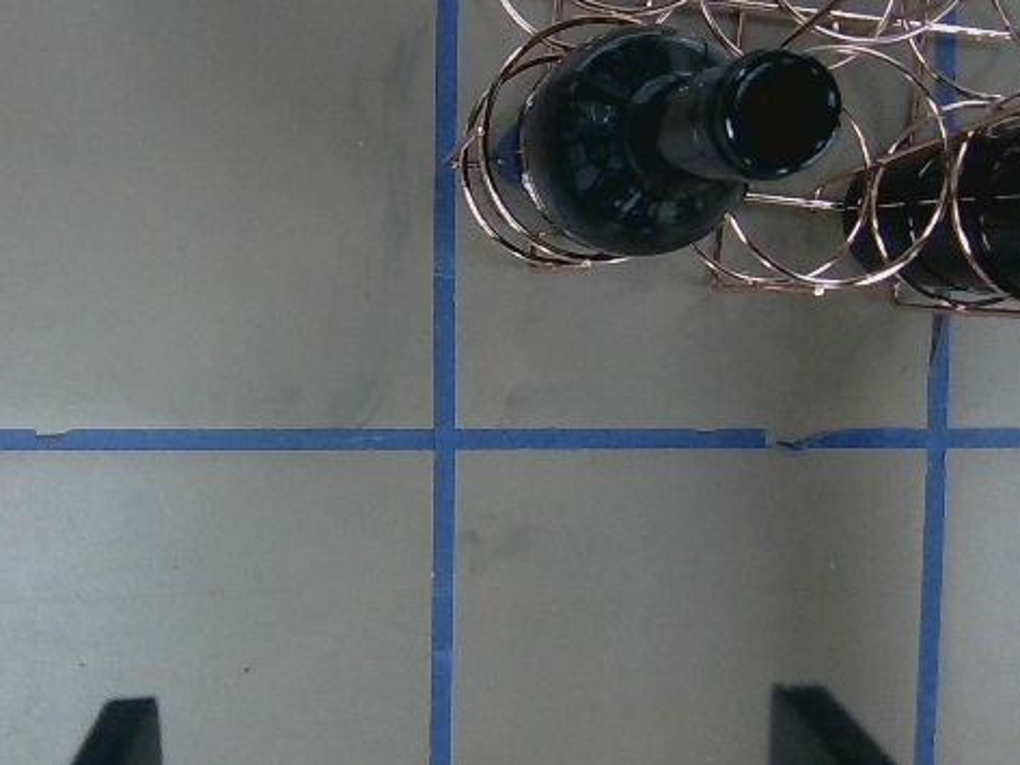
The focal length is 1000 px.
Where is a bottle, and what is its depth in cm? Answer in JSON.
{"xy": [635, 145], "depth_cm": 27.7}
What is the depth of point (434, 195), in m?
0.464
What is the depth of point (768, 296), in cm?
47.3
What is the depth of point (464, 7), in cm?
46.0
